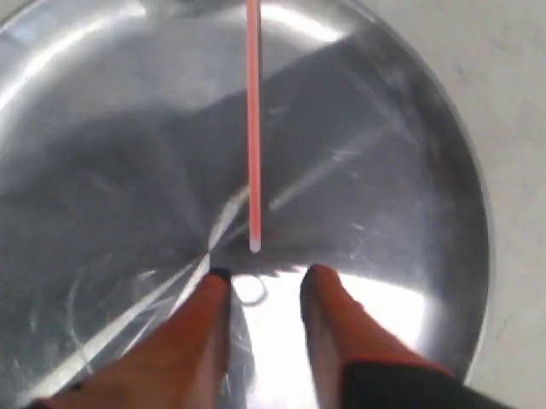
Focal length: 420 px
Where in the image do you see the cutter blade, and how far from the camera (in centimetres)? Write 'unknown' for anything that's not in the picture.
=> unknown
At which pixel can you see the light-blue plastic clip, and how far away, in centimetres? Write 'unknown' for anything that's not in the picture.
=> unknown
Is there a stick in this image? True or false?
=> true
